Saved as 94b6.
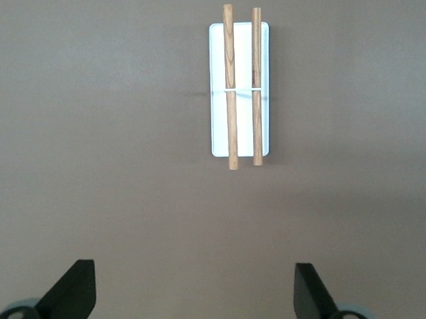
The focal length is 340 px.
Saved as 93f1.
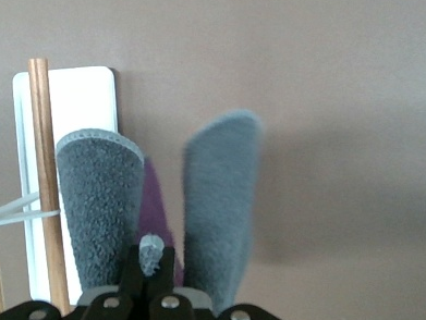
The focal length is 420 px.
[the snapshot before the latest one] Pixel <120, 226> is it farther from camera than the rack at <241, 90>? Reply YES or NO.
YES
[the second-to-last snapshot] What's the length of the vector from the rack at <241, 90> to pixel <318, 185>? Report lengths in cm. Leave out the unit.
25.1
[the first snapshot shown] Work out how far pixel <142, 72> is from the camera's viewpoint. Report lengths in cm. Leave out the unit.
62.5
